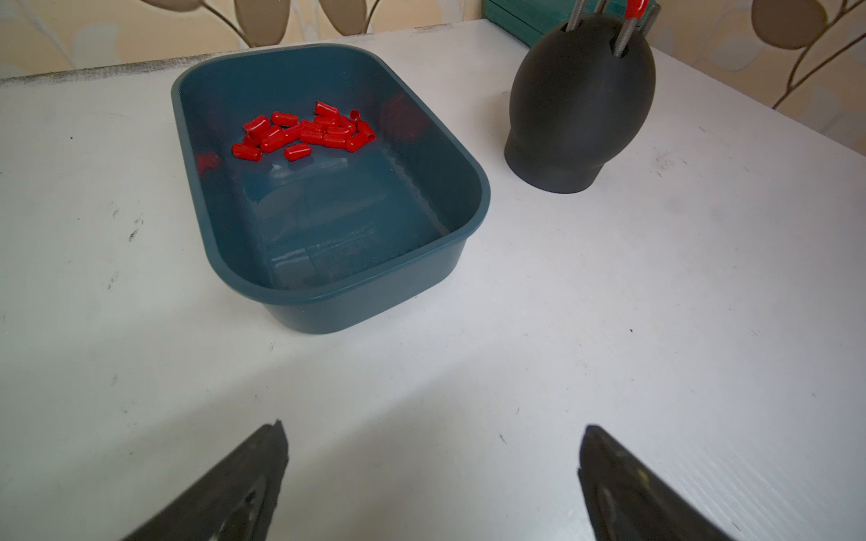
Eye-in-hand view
<question>wrist view, how much up or down to line the jaws with the blue tray at <332, 233>? I need it in millimeters.</question>
<answer>Up: 3 millimetres.</answer>
<question>What is the projected distance from the fingertips to the blue tray at <332, 233> along the approach direction? I need it in millimeters.</question>
<answer>166 millimetres.</answer>
<question>State whether the blue tray at <332, 233> appears left or right of the gripper.</question>
<answer>Left.</answer>
